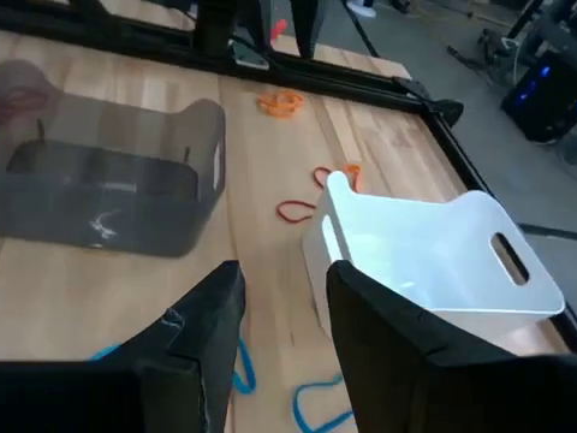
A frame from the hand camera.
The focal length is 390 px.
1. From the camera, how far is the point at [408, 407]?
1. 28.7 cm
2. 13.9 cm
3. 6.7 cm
3
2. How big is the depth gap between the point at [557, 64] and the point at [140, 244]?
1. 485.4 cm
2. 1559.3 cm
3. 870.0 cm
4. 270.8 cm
4
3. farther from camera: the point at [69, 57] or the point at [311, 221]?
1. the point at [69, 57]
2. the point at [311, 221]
1
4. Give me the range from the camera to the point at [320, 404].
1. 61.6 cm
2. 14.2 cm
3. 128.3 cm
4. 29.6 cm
4
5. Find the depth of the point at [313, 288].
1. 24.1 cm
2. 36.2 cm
2
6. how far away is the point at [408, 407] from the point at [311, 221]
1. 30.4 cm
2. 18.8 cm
1
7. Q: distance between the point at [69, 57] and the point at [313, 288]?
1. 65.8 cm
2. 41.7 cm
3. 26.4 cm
2
